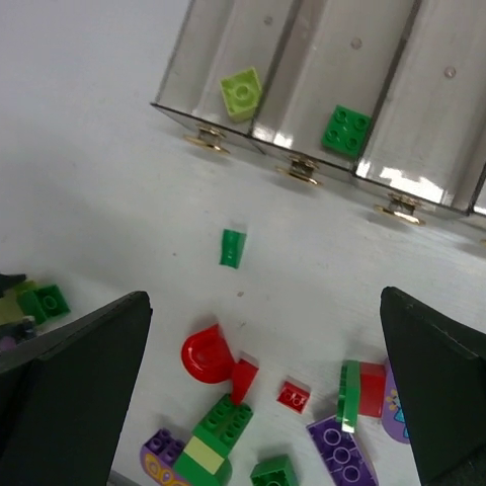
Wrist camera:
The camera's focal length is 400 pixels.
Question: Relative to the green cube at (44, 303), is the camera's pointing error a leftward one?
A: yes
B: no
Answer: B

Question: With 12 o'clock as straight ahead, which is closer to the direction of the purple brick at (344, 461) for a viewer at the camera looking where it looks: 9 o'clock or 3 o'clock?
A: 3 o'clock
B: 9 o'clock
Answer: A

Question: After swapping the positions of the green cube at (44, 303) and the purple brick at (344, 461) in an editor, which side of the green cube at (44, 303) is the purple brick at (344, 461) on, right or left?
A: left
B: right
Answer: A

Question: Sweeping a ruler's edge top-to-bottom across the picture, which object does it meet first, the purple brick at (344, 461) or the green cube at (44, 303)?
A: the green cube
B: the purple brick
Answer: A

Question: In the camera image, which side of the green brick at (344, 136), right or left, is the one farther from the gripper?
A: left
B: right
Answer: B

